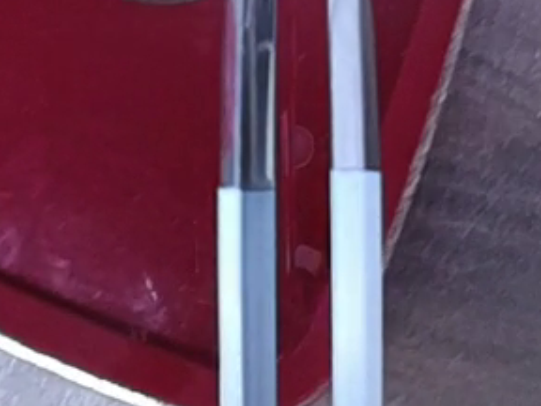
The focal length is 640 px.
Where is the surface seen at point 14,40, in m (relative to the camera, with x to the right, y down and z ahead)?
(-0.070, -0.042, 0.158)

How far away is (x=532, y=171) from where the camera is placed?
0.165 metres

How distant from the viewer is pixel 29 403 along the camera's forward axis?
163 millimetres

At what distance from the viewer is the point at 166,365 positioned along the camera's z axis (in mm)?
157

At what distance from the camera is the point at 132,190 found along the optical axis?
6.33 inches

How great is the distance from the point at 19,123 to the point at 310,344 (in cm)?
9.5

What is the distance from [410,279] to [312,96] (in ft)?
0.178

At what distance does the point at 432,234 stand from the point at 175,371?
75 millimetres

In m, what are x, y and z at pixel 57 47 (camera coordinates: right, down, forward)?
(-0.057, -0.040, 0.159)

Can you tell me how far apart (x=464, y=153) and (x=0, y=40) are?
0.129 m

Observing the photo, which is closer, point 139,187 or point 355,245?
point 355,245

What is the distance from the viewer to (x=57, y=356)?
144 millimetres

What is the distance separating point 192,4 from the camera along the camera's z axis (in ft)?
0.523

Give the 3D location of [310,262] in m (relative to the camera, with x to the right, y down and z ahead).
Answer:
(0.010, 0.015, 0.162)

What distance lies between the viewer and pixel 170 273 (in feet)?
0.530

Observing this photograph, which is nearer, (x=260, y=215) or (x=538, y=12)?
(x=260, y=215)

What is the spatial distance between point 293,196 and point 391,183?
0.085ft

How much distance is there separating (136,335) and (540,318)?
0.360 feet

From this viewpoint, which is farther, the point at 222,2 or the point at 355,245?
the point at 222,2

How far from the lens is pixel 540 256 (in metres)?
0.166

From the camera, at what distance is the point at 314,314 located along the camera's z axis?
162 mm
